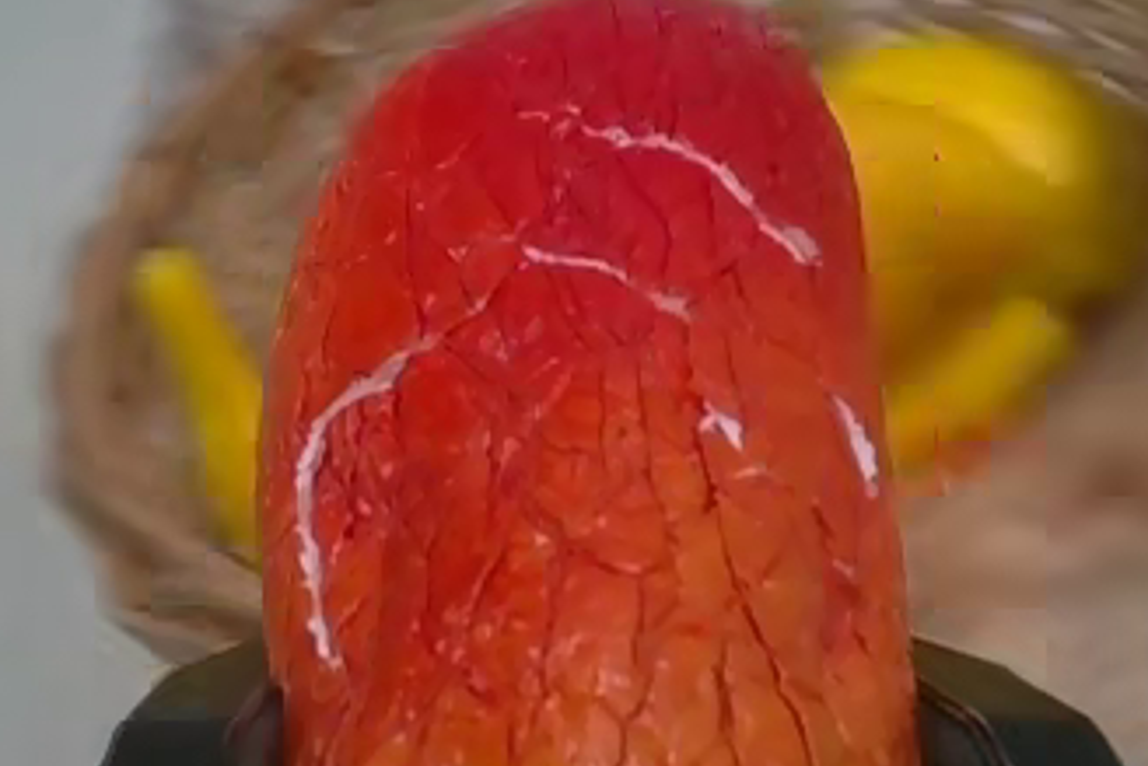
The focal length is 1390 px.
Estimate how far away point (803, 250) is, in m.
0.09
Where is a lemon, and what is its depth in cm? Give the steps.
Position in the image: (1083, 152)
Opposite edges: (922, 41), (1133, 274)
Span in pixels = √((1133 − 922)² + (274 − 41)²) = 314 px
Real span ≈ 5.9 cm
Distance from the camera = focal length × real span ÷ span in pixels = 1390 × 5.9 ÷ 314 = 26.1 cm
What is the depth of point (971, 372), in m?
0.23
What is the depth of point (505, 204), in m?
0.09
